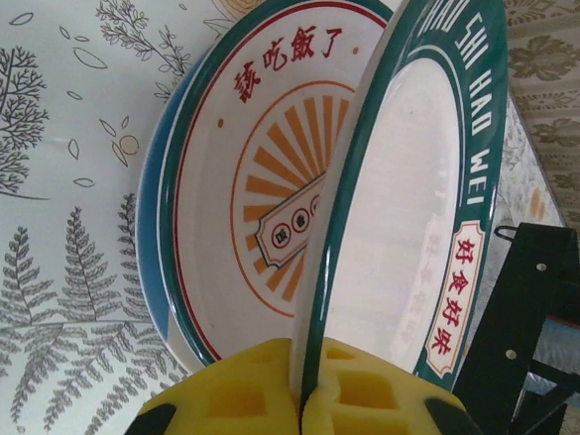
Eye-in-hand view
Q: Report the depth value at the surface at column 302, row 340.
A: 67 mm
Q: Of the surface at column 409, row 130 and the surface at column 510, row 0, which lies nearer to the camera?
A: The surface at column 409, row 130
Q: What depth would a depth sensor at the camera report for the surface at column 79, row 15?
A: 131 mm
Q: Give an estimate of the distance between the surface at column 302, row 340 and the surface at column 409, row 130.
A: 111 mm
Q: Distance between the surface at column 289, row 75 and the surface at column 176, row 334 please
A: 119 mm
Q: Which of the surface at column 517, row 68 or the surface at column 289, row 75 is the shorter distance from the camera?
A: The surface at column 289, row 75
